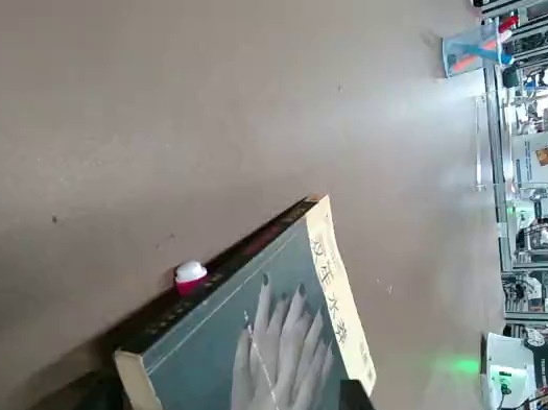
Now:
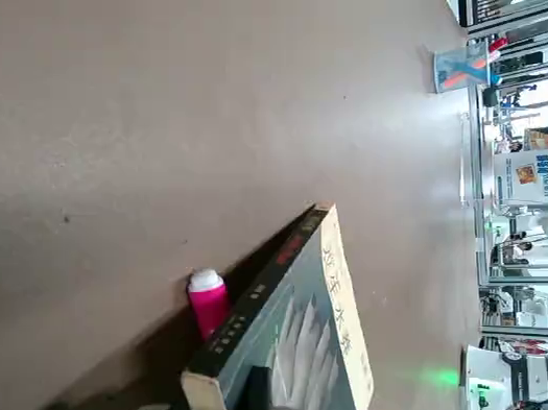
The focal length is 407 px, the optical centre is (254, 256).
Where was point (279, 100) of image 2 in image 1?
[267, 98]
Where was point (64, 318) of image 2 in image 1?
[55, 311]
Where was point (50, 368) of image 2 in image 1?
[44, 355]
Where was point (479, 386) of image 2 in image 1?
[501, 374]
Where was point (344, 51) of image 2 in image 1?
[338, 44]
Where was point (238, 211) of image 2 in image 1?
[226, 207]
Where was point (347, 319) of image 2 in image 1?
[342, 309]
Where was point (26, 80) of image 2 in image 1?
[12, 98]
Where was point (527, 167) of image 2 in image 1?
[547, 148]
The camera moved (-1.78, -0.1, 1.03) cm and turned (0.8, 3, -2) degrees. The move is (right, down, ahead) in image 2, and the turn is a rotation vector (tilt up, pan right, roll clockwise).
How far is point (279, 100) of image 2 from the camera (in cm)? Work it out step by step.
Match in image 1: (267, 98)
Lens distortion: small
With the camera's turn undone = (267, 98) rotated by (-0.8, -3, 2) degrees = (251, 105)
Shift in x = 251 - 279 = -28 px
Pixels from centre = 251 - 254 = -3 px
Depth = (focal length · move right - pixels from centre · move ahead) / shift = (407 · (-1.78) - (-3) · 1.03) / (-28) = (-724.46 - (-3.09)) / (-28) = -721.37 / (-28) = 25.8 cm
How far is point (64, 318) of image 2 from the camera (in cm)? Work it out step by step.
Match in image 1: (55, 311)
Lens distortion: small
With the camera's turn undone = (55, 311) rotated by (-0.8, -3, 2) degrees = (25, 311)
Shift in x = 25 - 64 = -39 px
Pixels from centre = 25 - 254 = -229 px
Depth = (focal length · move right - pixels from centre · move ahead) / shift = (407 · (-1.78) - (-229) · 1.03) / (-39) = (-724.46 - (-235.87)) / (-39) = -488.59 / (-39) = 12.5 cm
